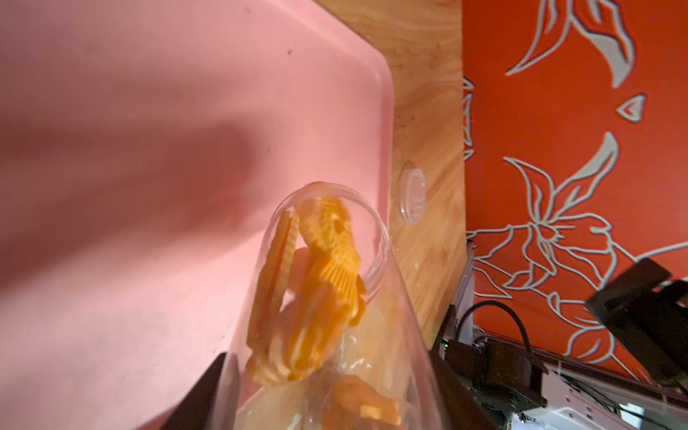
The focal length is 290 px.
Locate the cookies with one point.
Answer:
[308,293]

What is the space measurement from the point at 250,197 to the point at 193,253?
43 mm

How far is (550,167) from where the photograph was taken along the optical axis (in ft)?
2.073

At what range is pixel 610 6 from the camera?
1.613 feet

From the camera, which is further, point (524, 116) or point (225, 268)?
point (524, 116)

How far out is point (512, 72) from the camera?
0.595 m

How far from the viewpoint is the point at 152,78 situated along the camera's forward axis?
4.64 inches

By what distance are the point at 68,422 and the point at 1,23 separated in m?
0.132

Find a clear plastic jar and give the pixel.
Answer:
[330, 311]

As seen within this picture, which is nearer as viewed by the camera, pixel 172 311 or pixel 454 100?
pixel 172 311

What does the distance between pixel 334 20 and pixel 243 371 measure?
213 mm

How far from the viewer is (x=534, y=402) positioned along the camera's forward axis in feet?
1.546

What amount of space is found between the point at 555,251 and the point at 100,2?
2.743 feet

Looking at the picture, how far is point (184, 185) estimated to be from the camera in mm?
134

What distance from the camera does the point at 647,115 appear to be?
0.526 metres

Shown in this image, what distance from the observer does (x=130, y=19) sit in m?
0.109

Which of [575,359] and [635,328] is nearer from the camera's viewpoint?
[635,328]

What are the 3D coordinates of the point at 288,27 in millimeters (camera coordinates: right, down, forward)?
(-36, -113, 180)

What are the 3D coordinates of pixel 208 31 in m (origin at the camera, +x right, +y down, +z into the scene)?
(-0.068, -0.086, 0.137)
